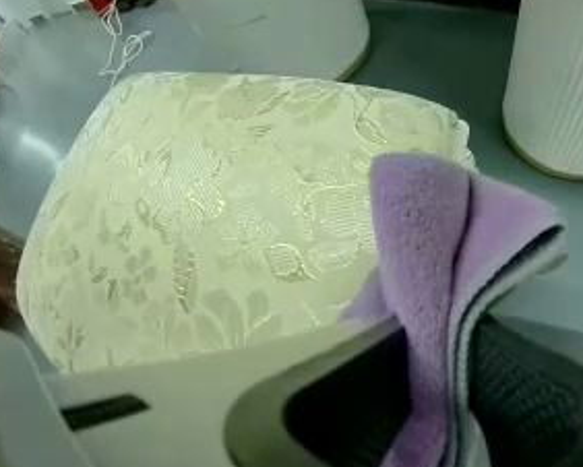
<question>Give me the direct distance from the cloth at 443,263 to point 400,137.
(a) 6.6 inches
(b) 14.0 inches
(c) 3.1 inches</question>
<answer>c</answer>
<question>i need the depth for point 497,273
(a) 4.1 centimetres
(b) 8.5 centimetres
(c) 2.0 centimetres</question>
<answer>b</answer>
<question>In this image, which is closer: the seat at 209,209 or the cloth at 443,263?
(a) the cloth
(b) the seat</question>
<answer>a</answer>
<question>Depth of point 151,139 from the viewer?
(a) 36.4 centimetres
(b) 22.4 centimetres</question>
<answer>b</answer>
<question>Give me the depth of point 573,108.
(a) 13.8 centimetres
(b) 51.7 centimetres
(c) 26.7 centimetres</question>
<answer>c</answer>
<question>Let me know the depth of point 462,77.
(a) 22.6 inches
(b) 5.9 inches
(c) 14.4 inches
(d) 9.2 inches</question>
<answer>a</answer>
